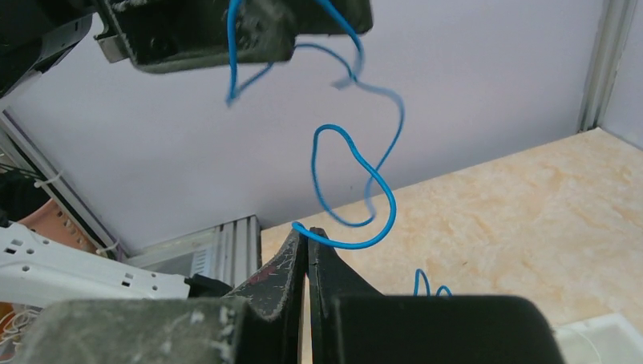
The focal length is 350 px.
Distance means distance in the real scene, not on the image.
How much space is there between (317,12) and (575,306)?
0.498 m

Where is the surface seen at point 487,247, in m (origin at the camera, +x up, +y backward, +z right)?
(-0.101, -0.530, 0.254)

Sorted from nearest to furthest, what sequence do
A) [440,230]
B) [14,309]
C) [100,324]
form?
[100,324] < [440,230] < [14,309]

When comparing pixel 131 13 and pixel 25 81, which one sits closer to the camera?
pixel 131 13

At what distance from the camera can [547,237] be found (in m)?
0.517

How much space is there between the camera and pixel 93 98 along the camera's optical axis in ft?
1.781

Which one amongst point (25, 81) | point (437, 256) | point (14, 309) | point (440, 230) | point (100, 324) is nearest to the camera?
point (100, 324)

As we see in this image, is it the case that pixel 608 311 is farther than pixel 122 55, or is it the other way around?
pixel 608 311

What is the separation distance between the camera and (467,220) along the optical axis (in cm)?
58.2

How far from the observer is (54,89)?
20.66 inches

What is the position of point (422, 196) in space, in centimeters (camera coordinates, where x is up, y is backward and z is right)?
(-2.7, -65.5, 19.1)

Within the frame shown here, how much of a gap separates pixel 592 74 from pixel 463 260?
0.468 metres

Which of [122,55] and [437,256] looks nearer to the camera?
[122,55]

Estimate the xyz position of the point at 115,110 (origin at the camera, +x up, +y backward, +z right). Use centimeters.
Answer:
(11.7, -55.9, -33.6)

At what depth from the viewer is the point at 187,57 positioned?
0.130 metres

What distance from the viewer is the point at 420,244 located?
566 mm

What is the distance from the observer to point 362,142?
670 mm

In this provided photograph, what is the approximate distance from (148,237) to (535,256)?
2.312ft

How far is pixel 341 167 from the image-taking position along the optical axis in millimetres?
695

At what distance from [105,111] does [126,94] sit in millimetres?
47

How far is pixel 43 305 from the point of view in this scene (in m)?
0.334

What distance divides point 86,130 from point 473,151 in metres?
0.724

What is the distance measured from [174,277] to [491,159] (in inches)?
23.88
